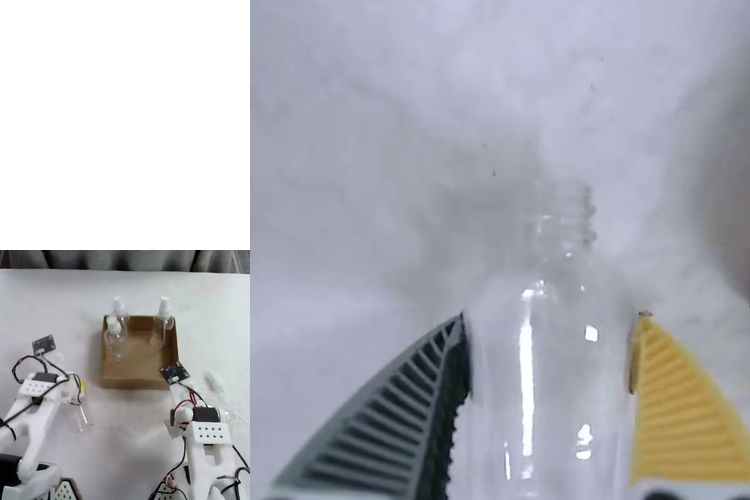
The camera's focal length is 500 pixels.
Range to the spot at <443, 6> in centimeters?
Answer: About 12.2 centimetres
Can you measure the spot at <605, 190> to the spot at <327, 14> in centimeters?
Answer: About 8.0 centimetres
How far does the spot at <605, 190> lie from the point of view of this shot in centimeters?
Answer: About 13.4 centimetres
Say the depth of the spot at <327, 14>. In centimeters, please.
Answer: About 12.1 centimetres
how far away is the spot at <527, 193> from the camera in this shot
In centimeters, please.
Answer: About 13.2 centimetres
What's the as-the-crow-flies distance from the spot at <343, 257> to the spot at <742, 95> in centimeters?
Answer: About 11.3 centimetres
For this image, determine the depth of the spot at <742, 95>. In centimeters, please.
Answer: About 13.1 centimetres
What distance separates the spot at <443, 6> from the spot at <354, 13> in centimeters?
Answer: About 2.1 centimetres
